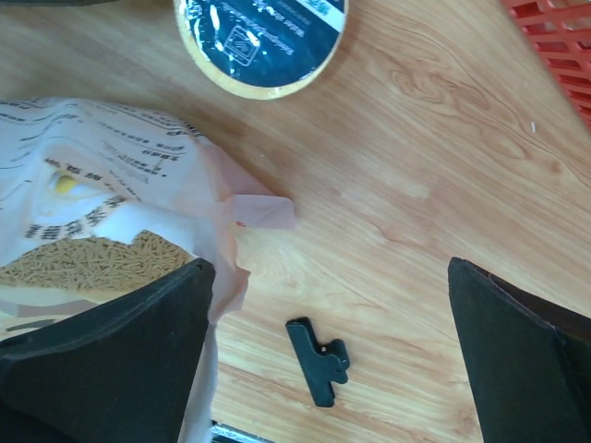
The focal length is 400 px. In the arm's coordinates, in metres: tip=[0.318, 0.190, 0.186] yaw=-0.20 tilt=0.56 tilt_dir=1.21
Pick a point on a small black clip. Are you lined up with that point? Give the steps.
Small black clip: at (323, 359)
Spot straight below the gripper: (304, 173)
Offset right in the image ≈ 0.012 m
Offset up in the image ≈ -0.169 m
Image right, in the arm's axes = (cos(yaw), sin(yaw)) = (cos(-0.20), sin(-0.20)) = (0.980, -0.199)
Image up, in the arm's axes = (-sin(yaw), cos(yaw)) = (0.199, 0.980)
Move = offset right × image right + offset up × image up = 0.012 × (0.980, -0.199) + (-0.169) × (0.199, 0.980) = (-0.022, -0.168) m
Target = tip + move = (0.318, 0.190) + (-0.022, -0.168) = (0.296, 0.022) m
Distance to move = √((-0.022)² + (-0.168)²) = 0.169 m
Lined up (within 0.02 m)? 0.169 ≥ 0.02, so no
